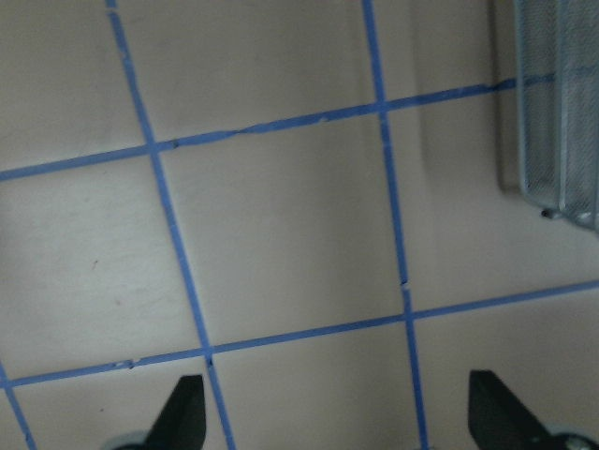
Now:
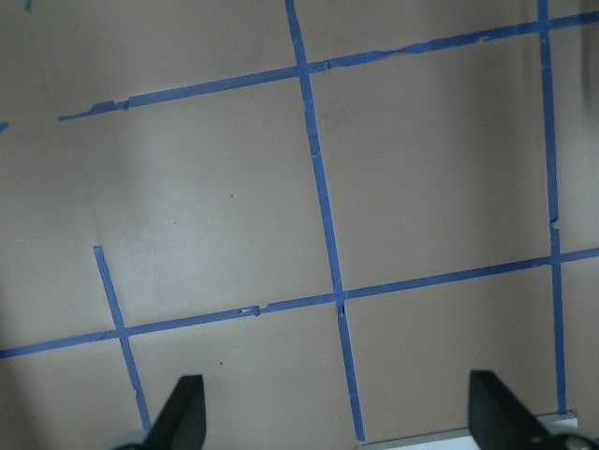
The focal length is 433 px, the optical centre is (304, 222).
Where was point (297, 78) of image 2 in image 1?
[147, 155]
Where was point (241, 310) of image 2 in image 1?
[114, 364]
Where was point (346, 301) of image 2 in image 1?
[214, 355]
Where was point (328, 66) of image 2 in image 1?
[176, 144]
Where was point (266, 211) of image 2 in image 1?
[129, 276]
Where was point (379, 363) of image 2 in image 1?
[249, 408]
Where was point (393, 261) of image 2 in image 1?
[254, 319]
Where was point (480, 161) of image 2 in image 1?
[330, 230]
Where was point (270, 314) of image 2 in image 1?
[142, 367]
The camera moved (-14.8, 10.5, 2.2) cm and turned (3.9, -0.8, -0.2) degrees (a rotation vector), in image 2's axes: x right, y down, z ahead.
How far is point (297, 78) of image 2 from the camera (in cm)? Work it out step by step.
In image 1: (147, 155)
Lens distortion: small
Without the rotation = (147, 155) rotated by (-3.9, 0.8, 0.2) degrees = (155, 185)
Disparity in x = 155 - 297 = -142 px
Pixels from centre = 155 - 304 = -149 px
Depth = (focal length × move right - pixels from centre × move ahead) / disparity = (433 × (-14.8) - (-149) × 2.2) / (-142) = (-6408.4 - (-327.8)) / (-142) = -6080.6 / (-142) = 42.8 cm
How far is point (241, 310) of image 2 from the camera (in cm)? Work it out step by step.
In image 1: (114, 364)
Lens distortion: small
Without the rotation = (114, 364) rotated by (-3.9, 0.8, 0.2) degrees = (116, 396)
Disparity in x = 116 - 241 = -125 px
Pixels from centre = 116 - 304 = -188 px
Depth = (focal length × move right - pixels from centre × move ahead) / disparity = (433 × (-14.8) - (-188) × 2.2) / (-125) = (-6408.4 - (-413.6)) / (-125) = -5994.8 / (-125) = 48.0 cm
